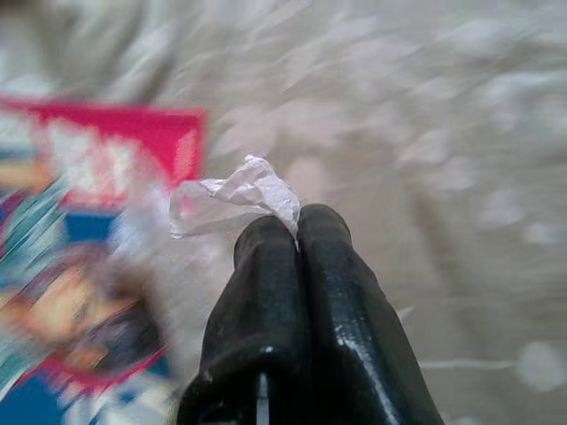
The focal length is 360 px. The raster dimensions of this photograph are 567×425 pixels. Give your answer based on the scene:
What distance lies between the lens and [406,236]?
0.572 feet

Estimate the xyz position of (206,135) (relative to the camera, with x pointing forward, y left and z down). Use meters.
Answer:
(0.172, 0.036, -0.036)

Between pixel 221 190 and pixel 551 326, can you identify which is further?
pixel 551 326

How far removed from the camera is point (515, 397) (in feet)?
0.505

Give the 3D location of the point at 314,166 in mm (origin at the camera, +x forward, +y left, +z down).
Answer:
(180, -17, -22)

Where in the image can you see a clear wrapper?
[232,197]

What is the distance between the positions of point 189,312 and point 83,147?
3.31 inches

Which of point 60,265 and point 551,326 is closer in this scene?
point 60,265

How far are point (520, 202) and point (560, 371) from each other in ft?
0.267

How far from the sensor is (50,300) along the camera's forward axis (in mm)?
128

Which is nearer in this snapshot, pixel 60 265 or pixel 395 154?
pixel 60 265

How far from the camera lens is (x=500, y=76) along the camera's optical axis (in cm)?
21.5

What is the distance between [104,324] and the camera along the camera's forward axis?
0.128m

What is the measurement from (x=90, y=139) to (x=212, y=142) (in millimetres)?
52

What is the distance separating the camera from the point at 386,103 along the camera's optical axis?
19.9 cm

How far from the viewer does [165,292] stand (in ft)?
0.434

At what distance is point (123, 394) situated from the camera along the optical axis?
121mm

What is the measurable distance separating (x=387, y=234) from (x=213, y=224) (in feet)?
0.303
